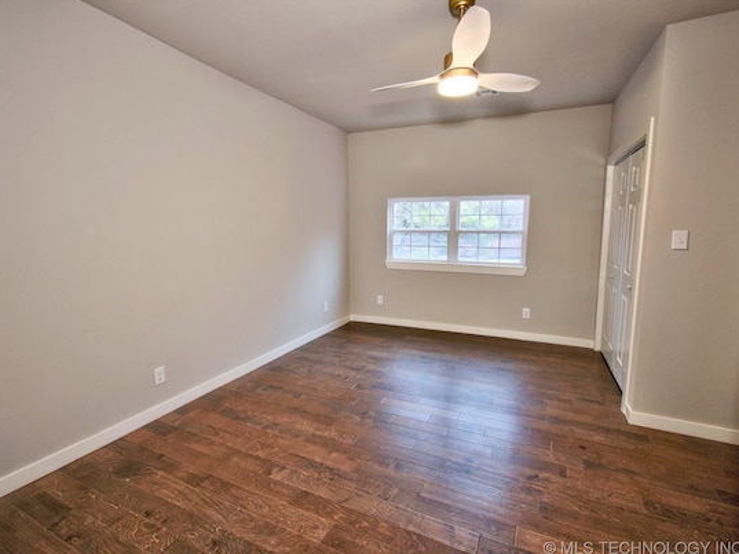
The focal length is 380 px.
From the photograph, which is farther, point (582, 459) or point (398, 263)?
point (398, 263)

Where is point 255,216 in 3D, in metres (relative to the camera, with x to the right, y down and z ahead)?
(-1.04, -0.55, 3.41)

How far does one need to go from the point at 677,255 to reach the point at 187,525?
3109 millimetres

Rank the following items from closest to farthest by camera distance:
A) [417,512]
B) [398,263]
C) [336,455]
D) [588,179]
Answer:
[417,512] → [336,455] → [588,179] → [398,263]

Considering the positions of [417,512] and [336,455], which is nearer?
[417,512]

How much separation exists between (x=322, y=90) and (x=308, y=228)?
1438 millimetres

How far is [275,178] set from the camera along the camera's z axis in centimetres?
365

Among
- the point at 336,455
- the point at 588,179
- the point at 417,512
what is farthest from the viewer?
the point at 588,179

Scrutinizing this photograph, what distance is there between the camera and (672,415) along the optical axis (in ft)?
8.56

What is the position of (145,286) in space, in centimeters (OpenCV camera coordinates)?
(-149, 6, 245)

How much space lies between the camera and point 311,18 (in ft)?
7.21

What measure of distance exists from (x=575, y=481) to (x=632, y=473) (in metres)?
0.35

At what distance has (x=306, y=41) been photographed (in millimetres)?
2470

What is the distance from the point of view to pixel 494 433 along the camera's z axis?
8.24 feet

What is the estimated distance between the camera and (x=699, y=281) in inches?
96.8

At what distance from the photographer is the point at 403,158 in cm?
476

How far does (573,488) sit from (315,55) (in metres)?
3.05

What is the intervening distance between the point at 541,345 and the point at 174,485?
12.3 ft

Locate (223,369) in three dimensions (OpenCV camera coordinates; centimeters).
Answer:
(-124, 78, 316)

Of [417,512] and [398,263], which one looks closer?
[417,512]

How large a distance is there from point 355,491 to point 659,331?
2167mm

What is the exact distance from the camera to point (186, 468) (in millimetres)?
2085

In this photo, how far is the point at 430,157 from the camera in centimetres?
463
